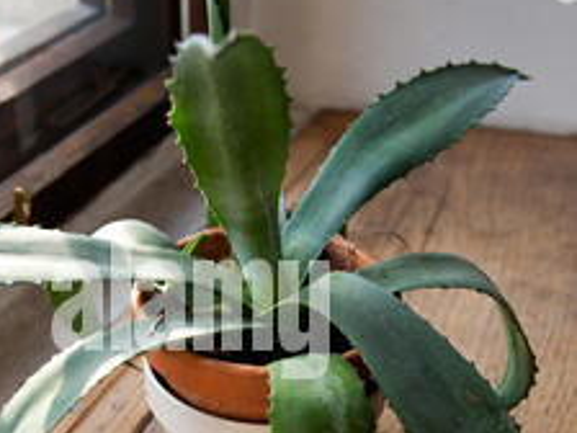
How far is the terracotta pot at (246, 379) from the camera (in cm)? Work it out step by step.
Edges: (150, 369), (366, 369)
Actual size ≈ 16.0 cm
Apparent size = 366 − 150 = 216 px
Focal length ≈ 1030 px
Distance = focal length × actual size / apparent size = 1030 × 16.0 / 216 = 76.3 cm
